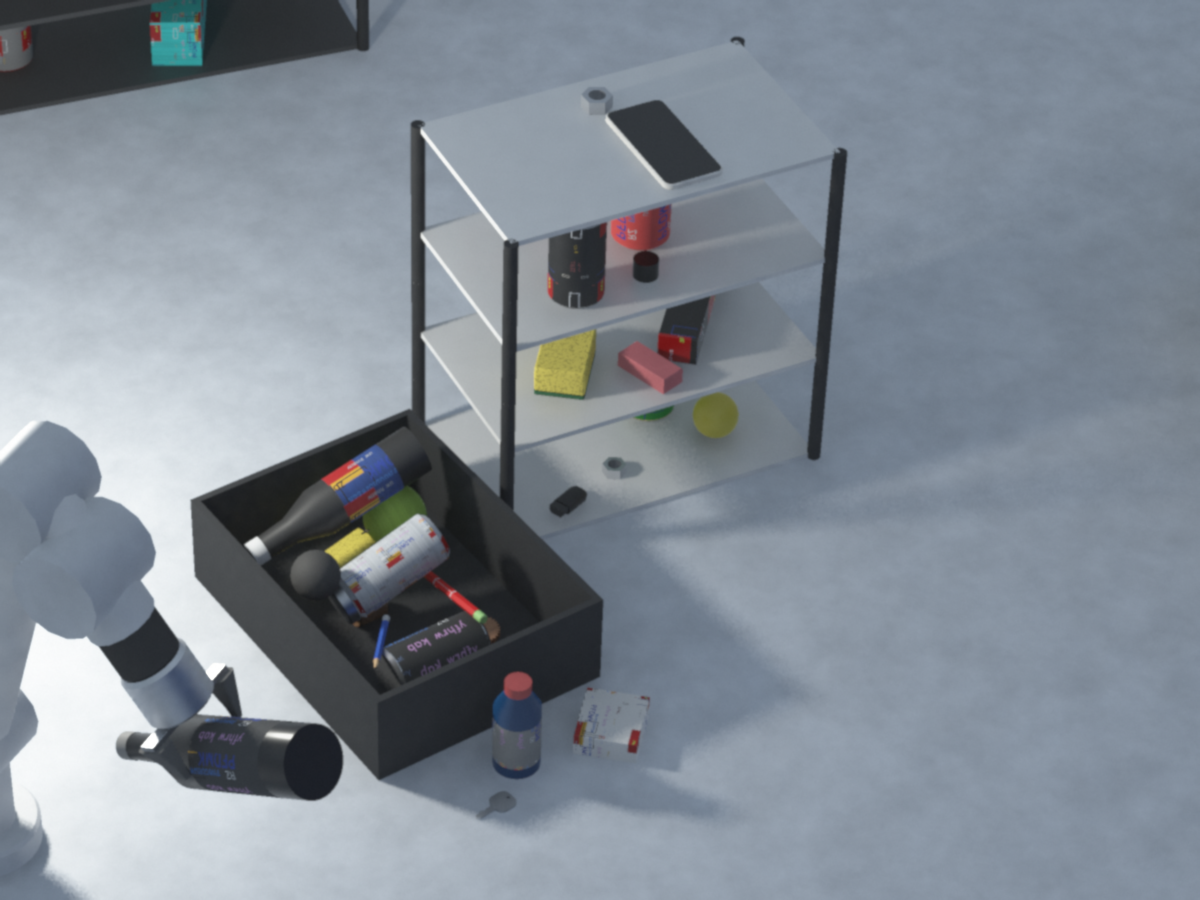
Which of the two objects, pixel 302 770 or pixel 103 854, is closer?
pixel 302 770

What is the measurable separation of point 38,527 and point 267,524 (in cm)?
80.1

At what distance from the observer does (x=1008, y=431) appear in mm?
4580

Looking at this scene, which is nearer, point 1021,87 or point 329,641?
point 329,641

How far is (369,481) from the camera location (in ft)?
13.927

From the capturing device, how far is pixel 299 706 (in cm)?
417.4

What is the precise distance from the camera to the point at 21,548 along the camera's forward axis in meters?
3.588

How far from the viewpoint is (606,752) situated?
13.511ft

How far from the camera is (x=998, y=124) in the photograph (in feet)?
16.666

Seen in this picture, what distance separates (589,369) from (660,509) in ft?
0.664

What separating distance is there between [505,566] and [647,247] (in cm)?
40.8

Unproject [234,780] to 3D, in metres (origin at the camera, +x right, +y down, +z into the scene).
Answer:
(-0.360, 0.326, 3.648)

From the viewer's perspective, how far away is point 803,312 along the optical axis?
474.9 centimetres

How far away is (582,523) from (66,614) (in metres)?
0.979

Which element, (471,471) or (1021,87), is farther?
(1021,87)

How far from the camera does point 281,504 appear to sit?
14.238ft

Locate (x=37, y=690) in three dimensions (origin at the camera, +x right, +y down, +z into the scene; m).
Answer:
(-0.636, 0.272, 4.181)

